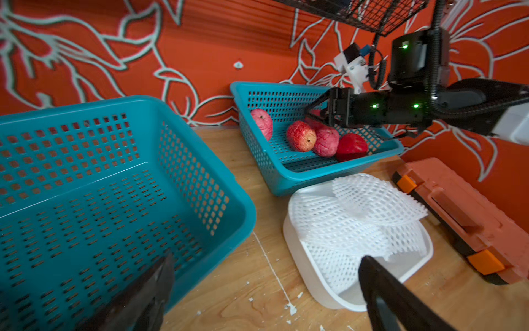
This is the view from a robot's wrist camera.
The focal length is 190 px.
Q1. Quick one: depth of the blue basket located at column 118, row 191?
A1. 283 mm

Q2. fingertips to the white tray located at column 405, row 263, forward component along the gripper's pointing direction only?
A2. 118 mm

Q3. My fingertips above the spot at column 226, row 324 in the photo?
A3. yes

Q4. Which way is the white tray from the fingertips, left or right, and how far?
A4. right 204 mm

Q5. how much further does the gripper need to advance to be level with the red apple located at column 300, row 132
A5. 351 mm

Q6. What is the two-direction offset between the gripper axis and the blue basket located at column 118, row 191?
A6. left 228 mm and down 80 mm

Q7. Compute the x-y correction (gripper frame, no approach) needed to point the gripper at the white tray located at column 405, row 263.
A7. right 204 mm and down 165 mm

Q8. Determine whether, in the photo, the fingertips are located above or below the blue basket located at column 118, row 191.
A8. below

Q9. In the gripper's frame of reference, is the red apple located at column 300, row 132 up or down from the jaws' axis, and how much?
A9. down 54 mm

